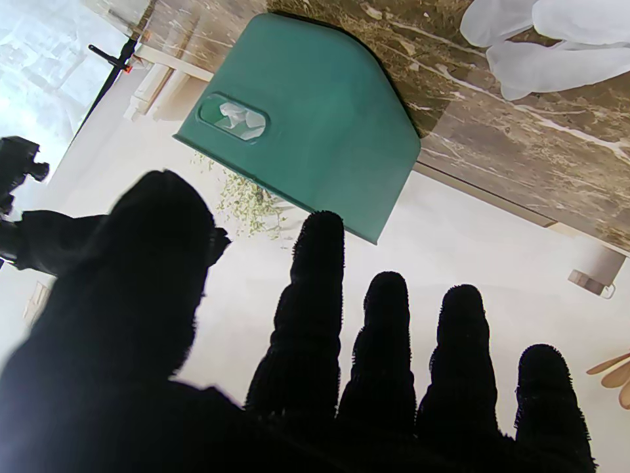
the green container at pixel column 332, row 155 real width	14 centimetres
the green container at pixel column 332, row 155 span	24 centimetres
measured depth of the green container at pixel column 332, row 155	31 centimetres
